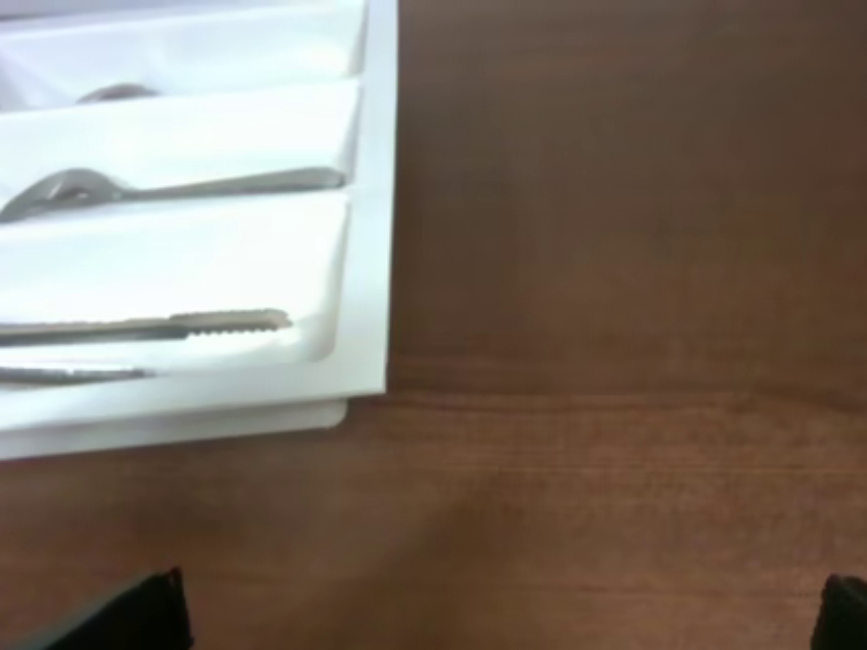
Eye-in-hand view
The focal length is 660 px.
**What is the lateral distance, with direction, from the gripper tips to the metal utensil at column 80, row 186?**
Left by 9.2 inches

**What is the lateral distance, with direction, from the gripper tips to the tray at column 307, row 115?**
Left by 4.0 inches

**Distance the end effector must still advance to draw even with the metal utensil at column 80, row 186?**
About 11.9 inches

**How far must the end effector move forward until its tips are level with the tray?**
About 12.0 inches

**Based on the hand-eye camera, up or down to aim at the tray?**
Up

